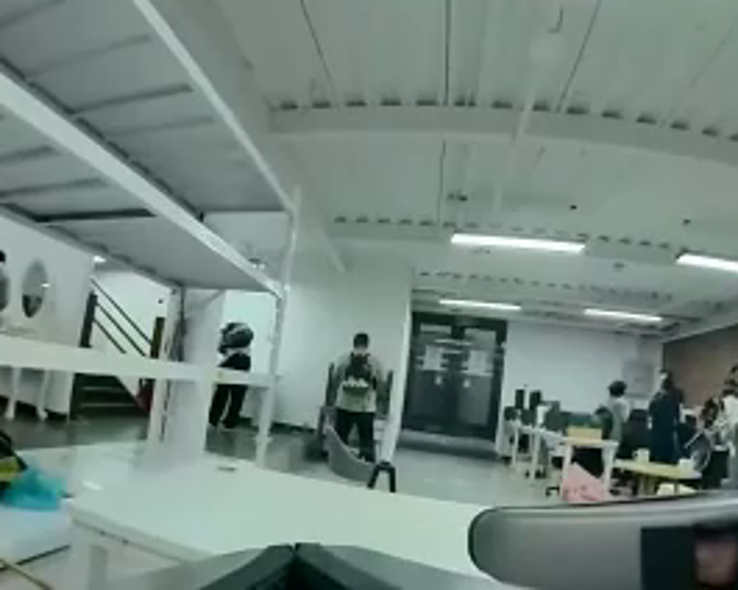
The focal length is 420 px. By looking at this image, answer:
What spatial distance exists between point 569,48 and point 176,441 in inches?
112.67

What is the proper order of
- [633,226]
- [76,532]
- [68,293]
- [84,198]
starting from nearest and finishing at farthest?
1. [76,532]
2. [84,198]
3. [68,293]
4. [633,226]

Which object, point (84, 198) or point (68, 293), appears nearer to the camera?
point (84, 198)

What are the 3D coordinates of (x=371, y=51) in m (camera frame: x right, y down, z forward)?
(0.052, -1.352, 2.221)

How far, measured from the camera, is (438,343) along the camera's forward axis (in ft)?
16.91

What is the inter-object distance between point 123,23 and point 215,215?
1.32 meters

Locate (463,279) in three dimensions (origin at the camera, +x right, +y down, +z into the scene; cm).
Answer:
(113.6, -19.0, 511.5)

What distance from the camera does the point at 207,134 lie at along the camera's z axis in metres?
1.37

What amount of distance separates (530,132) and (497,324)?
9.892ft

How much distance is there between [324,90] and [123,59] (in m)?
1.75

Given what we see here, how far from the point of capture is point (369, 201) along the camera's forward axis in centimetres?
404.4

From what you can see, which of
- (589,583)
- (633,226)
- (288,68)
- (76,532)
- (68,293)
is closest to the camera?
(589,583)

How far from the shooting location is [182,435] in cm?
190.0

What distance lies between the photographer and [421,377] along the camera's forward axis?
5.08 m

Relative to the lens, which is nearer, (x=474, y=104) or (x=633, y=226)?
(x=474, y=104)

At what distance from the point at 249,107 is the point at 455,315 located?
3.60 metres

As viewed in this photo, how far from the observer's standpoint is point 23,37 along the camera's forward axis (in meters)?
0.82

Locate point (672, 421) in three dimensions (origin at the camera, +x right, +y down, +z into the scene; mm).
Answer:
(3771, 1431, 4628)

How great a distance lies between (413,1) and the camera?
187.2 centimetres

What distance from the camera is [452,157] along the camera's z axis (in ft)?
10.41

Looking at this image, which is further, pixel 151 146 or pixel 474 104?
pixel 474 104

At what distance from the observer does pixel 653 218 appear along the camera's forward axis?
3634mm

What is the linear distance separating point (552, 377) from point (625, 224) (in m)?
2.04
